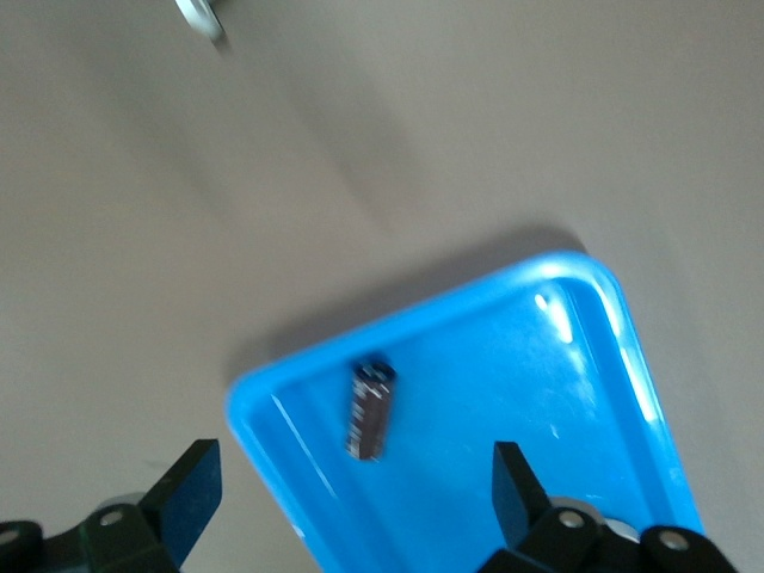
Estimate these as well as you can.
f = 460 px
1. With the gripper opened to 35 mm, will the small dark component located at (373, 376) fit between the fingers?
yep
2. The small dark component located at (373, 376) — real length (mm)?
69 mm
